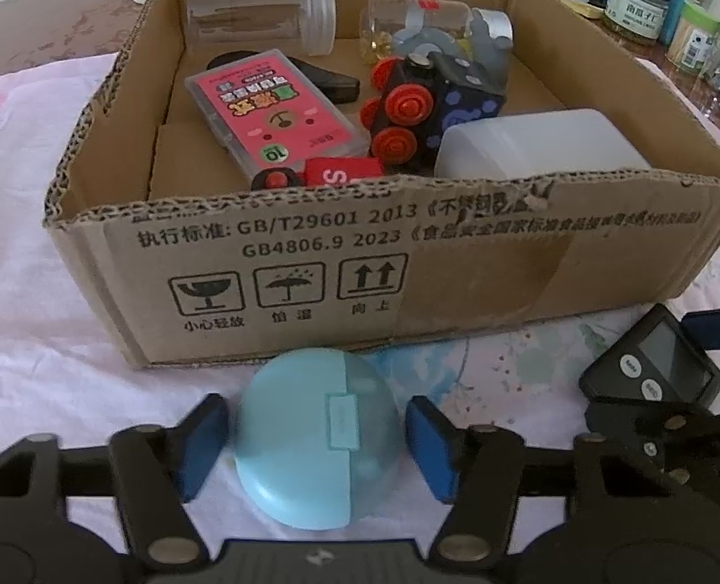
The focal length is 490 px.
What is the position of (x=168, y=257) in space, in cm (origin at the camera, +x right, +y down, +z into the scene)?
(-4.9, -0.9, 12.0)

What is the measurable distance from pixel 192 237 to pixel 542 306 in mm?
128

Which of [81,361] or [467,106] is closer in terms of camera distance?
[81,361]

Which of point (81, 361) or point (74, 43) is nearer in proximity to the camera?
point (81, 361)

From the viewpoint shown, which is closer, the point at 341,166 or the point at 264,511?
the point at 264,511

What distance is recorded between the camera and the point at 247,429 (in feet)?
0.448

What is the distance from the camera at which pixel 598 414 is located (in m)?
0.162

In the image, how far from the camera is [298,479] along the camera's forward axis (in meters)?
0.129

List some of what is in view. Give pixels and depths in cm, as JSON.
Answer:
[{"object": "white translucent tub", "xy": [537, 143], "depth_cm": 17.6}, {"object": "open brown cardboard box", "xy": [325, 268], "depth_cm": 13.6}, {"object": "pink card case", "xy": [272, 109], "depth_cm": 21.2}, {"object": "round pale-blue plastic case", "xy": [319, 440], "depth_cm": 13.4}]

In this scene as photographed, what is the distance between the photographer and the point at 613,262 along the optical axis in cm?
16.3

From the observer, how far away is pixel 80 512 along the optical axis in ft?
0.416

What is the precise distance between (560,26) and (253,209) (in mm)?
264

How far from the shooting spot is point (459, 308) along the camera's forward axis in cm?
16.6

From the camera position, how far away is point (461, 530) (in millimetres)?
66

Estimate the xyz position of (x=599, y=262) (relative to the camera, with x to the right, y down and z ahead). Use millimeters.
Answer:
(86, -10, 161)

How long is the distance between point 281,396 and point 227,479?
34mm

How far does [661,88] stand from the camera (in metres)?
0.193

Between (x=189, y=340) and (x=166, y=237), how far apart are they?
0.161ft
